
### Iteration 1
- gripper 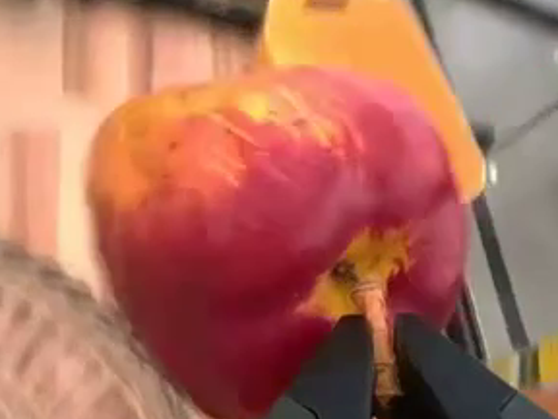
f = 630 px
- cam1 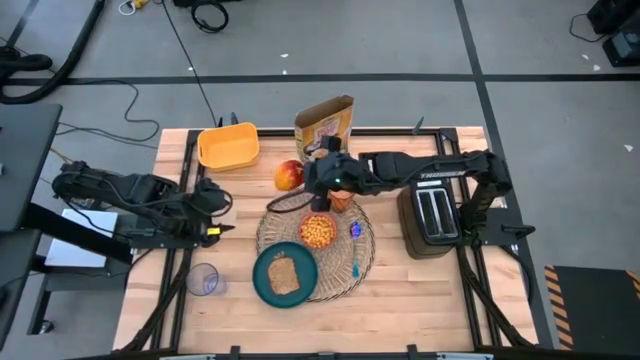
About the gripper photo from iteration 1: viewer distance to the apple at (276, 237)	10.0 cm.
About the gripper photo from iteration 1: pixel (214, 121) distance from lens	11.0 cm.

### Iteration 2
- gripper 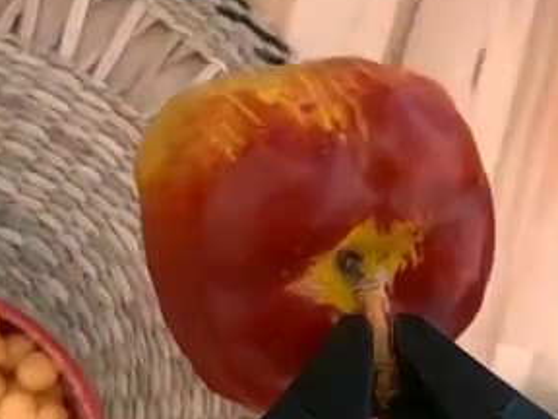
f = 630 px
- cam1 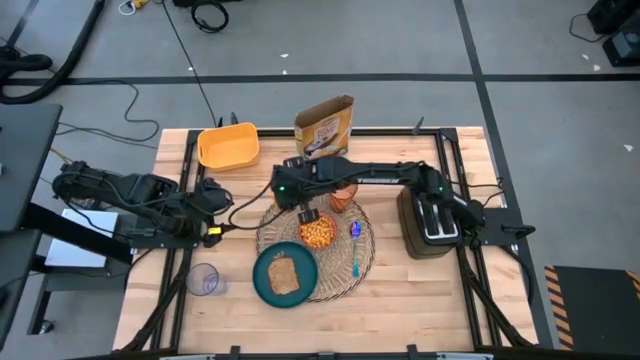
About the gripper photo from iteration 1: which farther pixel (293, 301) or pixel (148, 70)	Pixel (148, 70).
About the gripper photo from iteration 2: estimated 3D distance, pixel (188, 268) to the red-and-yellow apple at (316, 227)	2.4 cm.
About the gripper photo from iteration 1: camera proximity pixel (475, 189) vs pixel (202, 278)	Pixel (202, 278).
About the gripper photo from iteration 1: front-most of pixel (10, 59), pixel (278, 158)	Pixel (278, 158).
